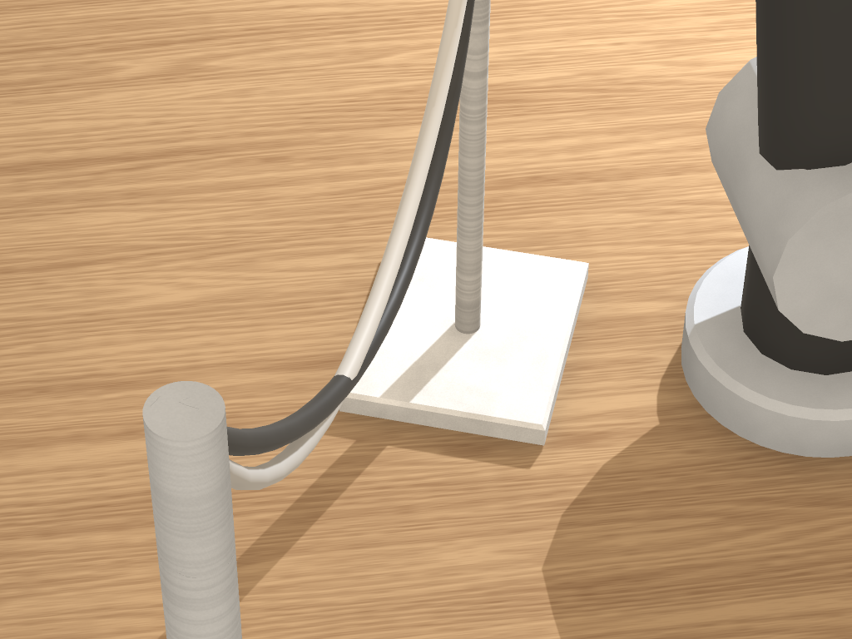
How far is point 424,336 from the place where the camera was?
4.175ft

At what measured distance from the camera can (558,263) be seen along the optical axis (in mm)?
1314

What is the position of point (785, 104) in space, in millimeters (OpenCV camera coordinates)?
(166, -99, 1118)

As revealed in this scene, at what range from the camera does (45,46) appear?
1.473 meters

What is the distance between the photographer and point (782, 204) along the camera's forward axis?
114.1cm

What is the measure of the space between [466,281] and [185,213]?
199 millimetres

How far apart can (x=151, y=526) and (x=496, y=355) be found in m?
0.203

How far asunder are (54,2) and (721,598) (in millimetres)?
603

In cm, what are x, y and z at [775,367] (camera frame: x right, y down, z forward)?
(17.8, 2.4, 123.0)

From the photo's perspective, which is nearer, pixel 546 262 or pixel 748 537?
pixel 748 537

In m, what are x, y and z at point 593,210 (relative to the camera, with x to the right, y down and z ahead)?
(0.095, -0.061, 1.368)

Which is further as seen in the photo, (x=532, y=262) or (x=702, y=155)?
(x=702, y=155)

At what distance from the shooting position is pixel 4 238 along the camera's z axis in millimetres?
1348

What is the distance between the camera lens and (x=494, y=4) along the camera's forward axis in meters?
1.507

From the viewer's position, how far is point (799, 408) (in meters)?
1.210

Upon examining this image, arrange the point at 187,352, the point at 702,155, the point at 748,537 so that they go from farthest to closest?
1. the point at 702,155
2. the point at 187,352
3. the point at 748,537

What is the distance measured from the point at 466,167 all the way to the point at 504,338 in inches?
4.58

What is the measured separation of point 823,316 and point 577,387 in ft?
0.504

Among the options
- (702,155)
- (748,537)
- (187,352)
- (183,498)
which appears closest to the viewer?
(183,498)

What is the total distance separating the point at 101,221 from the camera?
135.8 centimetres

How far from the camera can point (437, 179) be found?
1084mm

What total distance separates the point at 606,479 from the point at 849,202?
19.8cm

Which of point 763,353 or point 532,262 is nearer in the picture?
point 763,353
